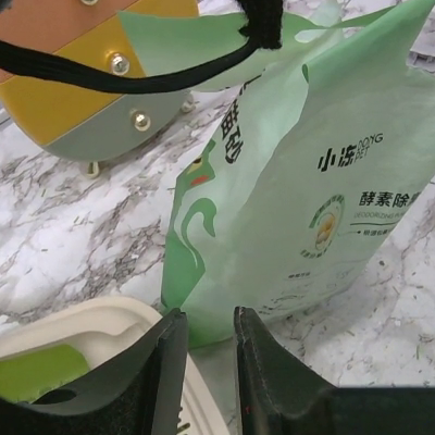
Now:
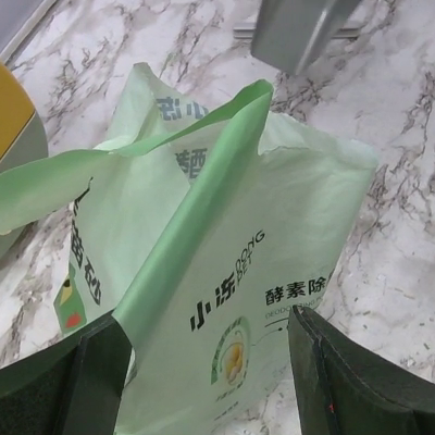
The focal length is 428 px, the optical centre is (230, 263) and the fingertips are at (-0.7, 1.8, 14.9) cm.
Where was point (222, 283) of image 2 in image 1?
[348, 146]
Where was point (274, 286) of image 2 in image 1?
[370, 190]
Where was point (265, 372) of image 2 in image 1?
[334, 268]
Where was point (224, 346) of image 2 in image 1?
[327, 208]
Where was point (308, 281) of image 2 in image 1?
[396, 193]
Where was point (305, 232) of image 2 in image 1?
[410, 149]
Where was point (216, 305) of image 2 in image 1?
[338, 163]
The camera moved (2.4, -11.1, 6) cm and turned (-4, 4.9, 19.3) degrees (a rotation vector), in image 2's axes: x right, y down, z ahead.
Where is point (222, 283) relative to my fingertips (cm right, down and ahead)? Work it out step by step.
Same point in image 1: (348, 146)
Lens distortion: small
Corrected for the turn = (348, 146) rotated by (4, -4.9, -19.3) degrees = (262, 89)
Disparity in y = 89 - 283 = -194 px
Pixels from centre = 89 - 263 = -174 px
Depth = (focal length * move down - pixels from centre * move ahead) / disparity = (428 * (-11.1) - (-174) * 6) / (-194) = (-4750.8 - (-1044)) / (-194) = -3706.8 / (-194) = 19.1 cm
Right of the camera = (x - centre x) * depth / focal length = (222 - 230) * 19.1 / 428 = -0.4 cm
Down from the camera = (y - centre y) * depth / focal length = (283 - 263) * 19.1 / 428 = 0.9 cm
Offset = (right, down, depth) - fingertips = (-0.4, 0.9, 19.1) - (-0.7, 1.8, 14.9) = (0.3, -0.9, 4.2) cm
Between the fingers? no
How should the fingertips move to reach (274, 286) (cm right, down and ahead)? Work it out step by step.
Same point in image 1: (370, 190)
Lens distortion: small
Corrected for the turn = (370, 190) rotated by (4, -4.9, -19.3) degrees = (297, 125)
Disparity in y = 125 - 286 = -161 px
Pixels from centre = 125 - 263 = -138 px
Depth = (focal length * move down - pixels from centre * move ahead) / disparity = (428 * (-11.1) - (-138) * 6) / (-161) = (-4750.8 - (-828)) / (-161) = -3922.8 / (-161) = 24.4 cm
Right of the camera = (x - centre x) * depth / focal length = (274 - 230) * 24.4 / 428 = 2.5 cm
Down from the camera = (y - centre y) * depth / focal length = (286 - 263) * 24.4 / 428 = 1.3 cm
Offset = (right, down, depth) - fingertips = (2.5, 1.3, 24.4) - (-0.7, 1.8, 14.9) = (3.2, -0.5, 9.5) cm
Between the fingers? no
